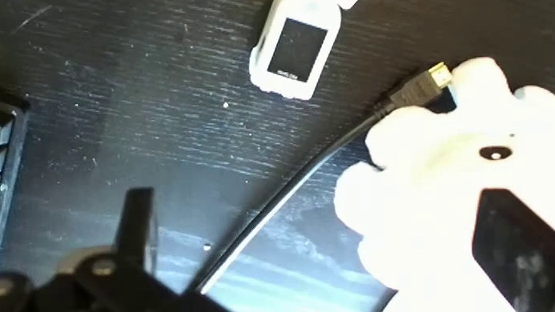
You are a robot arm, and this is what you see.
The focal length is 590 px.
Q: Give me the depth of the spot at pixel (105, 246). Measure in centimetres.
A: Somewhere near 40.1 centimetres.
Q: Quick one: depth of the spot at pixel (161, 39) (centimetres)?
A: 34.3 centimetres, roughly.
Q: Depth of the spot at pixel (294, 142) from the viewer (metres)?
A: The spot at pixel (294, 142) sits about 0.384 metres away.
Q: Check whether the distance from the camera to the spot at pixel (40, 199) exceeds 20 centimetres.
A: yep
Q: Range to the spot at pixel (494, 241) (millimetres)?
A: The depth is 159 millimetres.
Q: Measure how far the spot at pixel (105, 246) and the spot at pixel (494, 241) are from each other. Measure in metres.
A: I'd say 0.302 metres.
